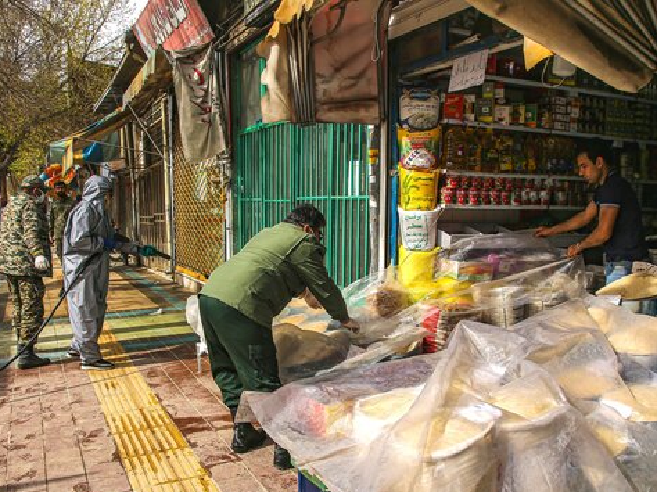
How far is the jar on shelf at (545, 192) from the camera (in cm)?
525.4
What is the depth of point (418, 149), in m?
4.758
